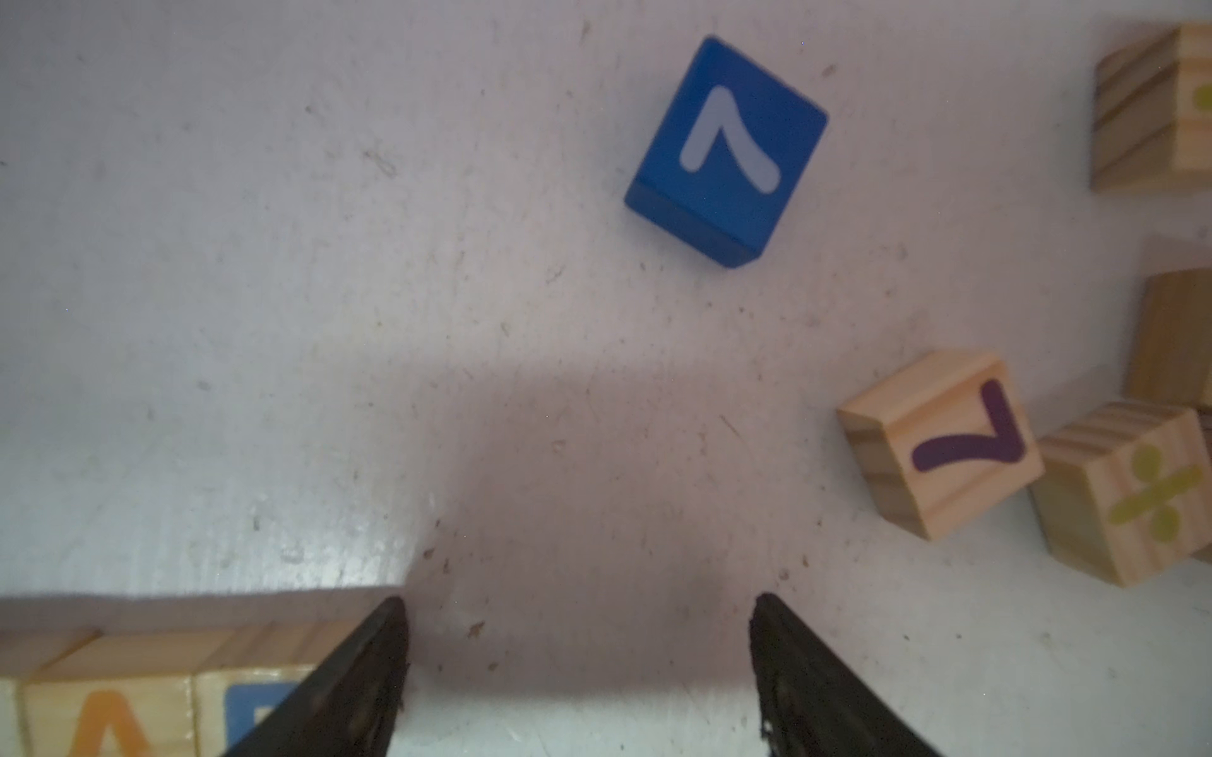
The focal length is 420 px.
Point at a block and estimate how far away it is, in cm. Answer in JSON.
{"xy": [738, 135], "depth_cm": 8.3}
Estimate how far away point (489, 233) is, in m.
0.10
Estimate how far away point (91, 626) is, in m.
0.09
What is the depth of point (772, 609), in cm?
8.7
